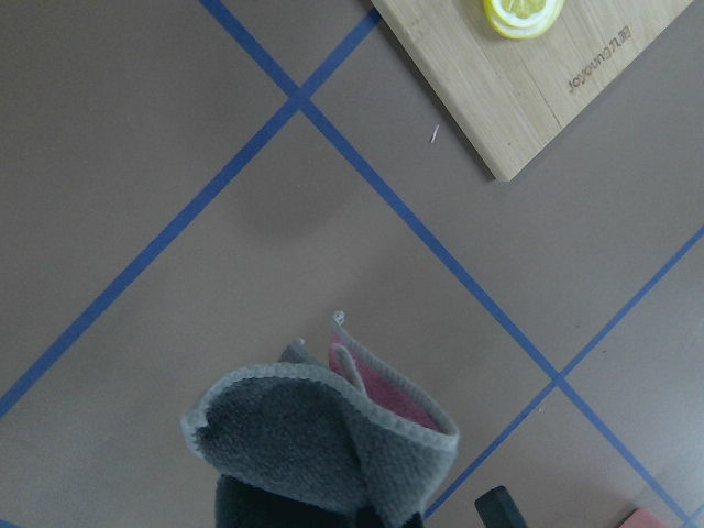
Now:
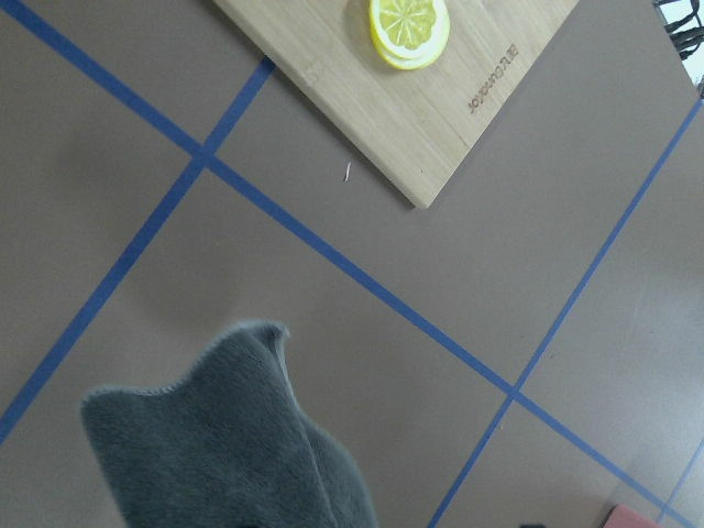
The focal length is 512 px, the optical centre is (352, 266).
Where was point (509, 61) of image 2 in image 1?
[620, 43]
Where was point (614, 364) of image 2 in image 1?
[666, 371]
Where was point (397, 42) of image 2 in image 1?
[509, 9]
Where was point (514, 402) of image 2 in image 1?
[556, 388]
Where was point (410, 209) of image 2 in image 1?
[490, 181]
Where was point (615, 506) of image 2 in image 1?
[637, 509]
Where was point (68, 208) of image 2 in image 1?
[171, 131]
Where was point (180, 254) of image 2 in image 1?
[264, 190]
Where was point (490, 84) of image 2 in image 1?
[595, 64]
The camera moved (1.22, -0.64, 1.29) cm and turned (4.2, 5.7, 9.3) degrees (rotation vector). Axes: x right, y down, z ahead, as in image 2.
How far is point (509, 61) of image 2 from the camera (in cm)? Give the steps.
Match in image 1: (620, 43)
Lens distortion: small
Corrected for the turn = (620, 43) rotated by (-4.2, -5.7, -9.3) degrees = (518, 61)
Parallax in x = 518 - 509 = 9 px, too small to triangulate
Depth by eye: about 43.4 cm
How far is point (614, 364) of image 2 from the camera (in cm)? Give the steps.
Match in image 1: (666, 371)
Lens distortion: small
Corrected for the turn = (666, 371) rotated by (-4.2, -5.7, -9.3) degrees = (619, 357)
Parallax in y = 357 - 364 = -7 px, too small to triangulate
Depth by eye: about 60.6 cm
